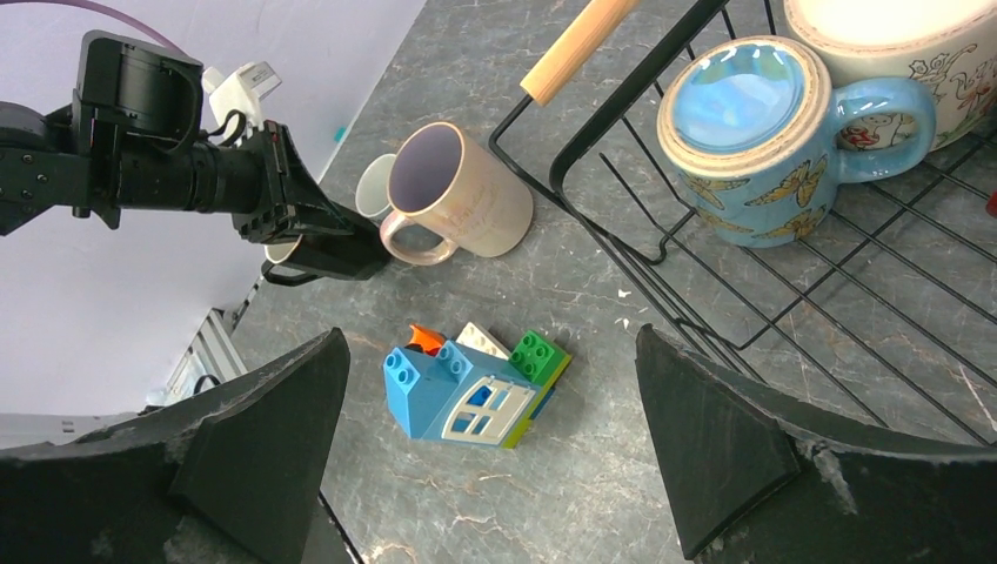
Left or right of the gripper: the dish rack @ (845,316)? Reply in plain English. For the dish rack, it's right.
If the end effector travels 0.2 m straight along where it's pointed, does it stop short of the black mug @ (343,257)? yes
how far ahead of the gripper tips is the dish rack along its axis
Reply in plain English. That'd be 0.104 m.
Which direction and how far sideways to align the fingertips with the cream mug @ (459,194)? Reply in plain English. 0.028 m left or so.
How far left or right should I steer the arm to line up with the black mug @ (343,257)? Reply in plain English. Approximately 0.160 m left.
